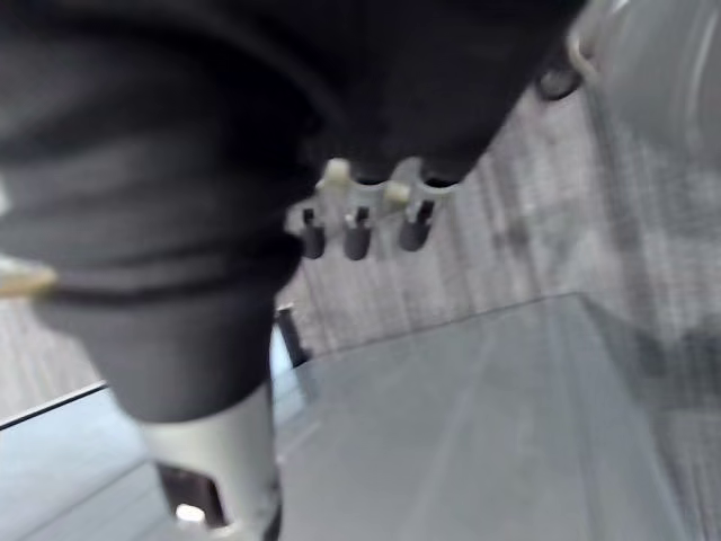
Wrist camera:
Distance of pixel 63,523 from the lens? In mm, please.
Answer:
Roughly 293 millimeters from the viewpoint.
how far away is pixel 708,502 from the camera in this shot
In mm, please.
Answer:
About 532 millimeters.
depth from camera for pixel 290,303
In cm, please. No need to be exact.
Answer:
Roughly 78 centimeters.
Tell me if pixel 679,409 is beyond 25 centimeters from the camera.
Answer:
Yes
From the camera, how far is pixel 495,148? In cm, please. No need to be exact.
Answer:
I'd estimate 51 centimeters.
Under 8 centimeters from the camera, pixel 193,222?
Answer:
Yes
